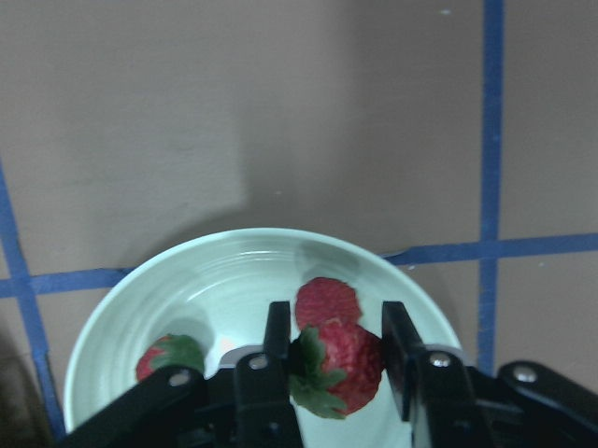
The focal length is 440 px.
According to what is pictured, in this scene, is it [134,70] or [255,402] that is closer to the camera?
[255,402]

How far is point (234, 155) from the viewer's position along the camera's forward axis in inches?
8.14

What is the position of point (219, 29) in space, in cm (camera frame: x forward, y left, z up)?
(19.4, 3.9, 8.6)

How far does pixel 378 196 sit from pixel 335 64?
2.56 inches

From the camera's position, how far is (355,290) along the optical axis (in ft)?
0.69

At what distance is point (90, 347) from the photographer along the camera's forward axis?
0.674 feet

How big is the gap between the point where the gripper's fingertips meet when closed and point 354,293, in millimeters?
48

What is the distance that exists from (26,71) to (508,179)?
23.1 centimetres

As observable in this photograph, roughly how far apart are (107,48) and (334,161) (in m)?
0.11

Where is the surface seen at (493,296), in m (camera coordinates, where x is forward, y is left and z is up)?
(0.230, -0.099, -0.039)

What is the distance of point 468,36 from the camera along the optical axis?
0.653 ft

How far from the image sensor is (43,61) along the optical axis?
0.635 ft

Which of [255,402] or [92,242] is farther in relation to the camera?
[92,242]

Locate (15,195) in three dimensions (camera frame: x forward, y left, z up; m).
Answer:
(0.207, 0.139, 0.013)

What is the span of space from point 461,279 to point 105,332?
17.8 centimetres

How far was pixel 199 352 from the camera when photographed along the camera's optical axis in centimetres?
21.1

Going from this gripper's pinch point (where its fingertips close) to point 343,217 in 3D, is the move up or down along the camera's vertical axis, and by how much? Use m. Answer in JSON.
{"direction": "up", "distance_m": 0.041}

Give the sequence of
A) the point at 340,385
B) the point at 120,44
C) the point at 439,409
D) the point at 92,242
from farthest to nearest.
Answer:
the point at 92,242
the point at 120,44
the point at 340,385
the point at 439,409

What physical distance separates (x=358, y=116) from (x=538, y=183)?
0.317 ft

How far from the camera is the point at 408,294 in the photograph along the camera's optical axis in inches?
8.14

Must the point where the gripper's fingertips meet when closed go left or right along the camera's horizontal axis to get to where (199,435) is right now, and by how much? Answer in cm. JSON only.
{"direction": "left", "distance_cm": 3.6}

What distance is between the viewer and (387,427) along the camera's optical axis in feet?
0.78

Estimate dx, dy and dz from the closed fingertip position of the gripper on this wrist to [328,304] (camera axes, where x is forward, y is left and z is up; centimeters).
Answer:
(3.2, 0.2, 0.2)

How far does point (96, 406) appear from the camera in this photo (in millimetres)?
217

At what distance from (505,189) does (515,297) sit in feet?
0.19

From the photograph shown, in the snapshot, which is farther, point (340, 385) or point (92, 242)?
point (92, 242)

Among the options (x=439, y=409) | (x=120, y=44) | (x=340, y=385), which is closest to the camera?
(x=439, y=409)
